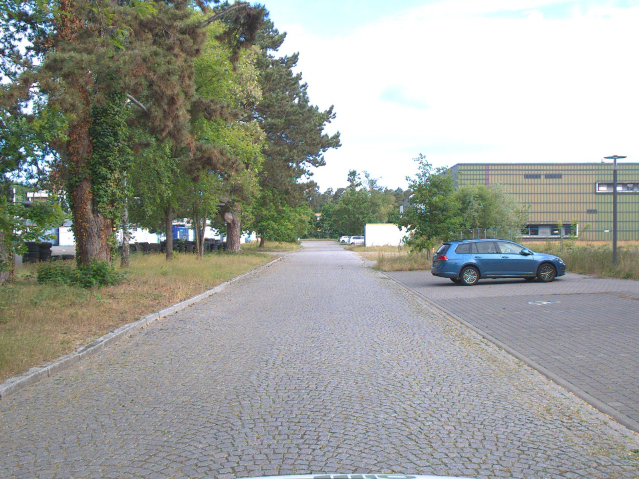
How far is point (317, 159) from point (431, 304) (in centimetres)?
2975

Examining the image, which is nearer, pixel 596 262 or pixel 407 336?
pixel 407 336

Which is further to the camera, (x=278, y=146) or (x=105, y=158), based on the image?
(x=278, y=146)

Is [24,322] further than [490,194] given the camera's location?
No

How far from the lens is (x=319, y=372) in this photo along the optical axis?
24.5 feet

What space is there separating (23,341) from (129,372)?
1.86 m

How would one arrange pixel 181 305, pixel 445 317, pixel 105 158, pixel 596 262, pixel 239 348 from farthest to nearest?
pixel 596 262, pixel 105 158, pixel 181 305, pixel 445 317, pixel 239 348

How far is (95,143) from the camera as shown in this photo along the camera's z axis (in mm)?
15918

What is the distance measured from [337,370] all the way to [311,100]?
30.4 m

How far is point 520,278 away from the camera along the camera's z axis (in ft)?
76.9

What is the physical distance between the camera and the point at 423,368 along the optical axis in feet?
25.5

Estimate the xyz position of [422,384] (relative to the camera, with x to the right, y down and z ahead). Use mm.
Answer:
(1100, 1482, 6888)

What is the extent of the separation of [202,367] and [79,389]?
1481 mm

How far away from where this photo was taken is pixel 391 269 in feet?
103

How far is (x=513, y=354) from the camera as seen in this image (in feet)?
30.6

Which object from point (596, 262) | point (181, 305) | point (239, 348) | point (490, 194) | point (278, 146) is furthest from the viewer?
point (490, 194)

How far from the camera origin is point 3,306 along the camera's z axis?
11.3 metres

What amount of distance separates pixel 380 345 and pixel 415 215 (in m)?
23.8

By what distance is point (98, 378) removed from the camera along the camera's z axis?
7425 mm

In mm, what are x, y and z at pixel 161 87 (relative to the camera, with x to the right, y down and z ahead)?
(-2807, -2577, 11523)

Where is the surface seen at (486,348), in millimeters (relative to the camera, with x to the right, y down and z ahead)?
(2496, 1554, 9583)

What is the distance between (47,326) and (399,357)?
5.77 meters

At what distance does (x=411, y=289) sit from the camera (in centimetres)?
2075
